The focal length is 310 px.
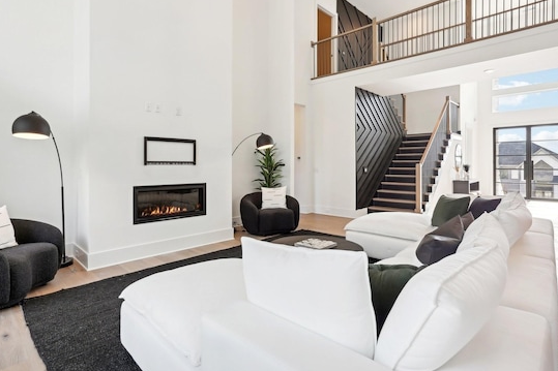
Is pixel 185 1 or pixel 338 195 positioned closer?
pixel 185 1

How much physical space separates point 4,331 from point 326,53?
7.51m

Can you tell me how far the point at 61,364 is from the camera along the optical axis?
176cm

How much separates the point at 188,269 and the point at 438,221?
2786 millimetres

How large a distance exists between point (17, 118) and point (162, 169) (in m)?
1.54

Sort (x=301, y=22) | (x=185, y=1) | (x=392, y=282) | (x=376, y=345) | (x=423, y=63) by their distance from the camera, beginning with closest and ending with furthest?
(x=376, y=345) < (x=392, y=282) < (x=185, y=1) < (x=423, y=63) < (x=301, y=22)

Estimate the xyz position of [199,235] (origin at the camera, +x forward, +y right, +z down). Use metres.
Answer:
(4.30, -1.11, 0.68)

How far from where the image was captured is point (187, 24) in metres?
4.05

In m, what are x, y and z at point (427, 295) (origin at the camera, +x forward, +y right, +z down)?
(0.87, 0.39, 0.29)

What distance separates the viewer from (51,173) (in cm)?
355

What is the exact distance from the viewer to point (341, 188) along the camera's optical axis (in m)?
6.98

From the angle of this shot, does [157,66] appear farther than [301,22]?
No

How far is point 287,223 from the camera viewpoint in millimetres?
4969

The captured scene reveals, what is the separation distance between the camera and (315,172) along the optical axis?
7.38m

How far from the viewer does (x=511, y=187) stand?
11.0 m

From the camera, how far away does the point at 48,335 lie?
80.7 inches

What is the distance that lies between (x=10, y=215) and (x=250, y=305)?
351 cm

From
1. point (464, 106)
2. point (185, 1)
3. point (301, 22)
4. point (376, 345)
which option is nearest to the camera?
point (376, 345)

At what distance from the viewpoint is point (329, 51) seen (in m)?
7.53

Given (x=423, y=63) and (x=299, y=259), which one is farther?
(x=423, y=63)

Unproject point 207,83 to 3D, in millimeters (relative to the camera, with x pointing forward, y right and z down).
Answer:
(4309, -1013, -1445)

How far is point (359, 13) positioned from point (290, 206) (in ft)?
23.4

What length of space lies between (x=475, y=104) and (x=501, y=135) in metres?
1.35
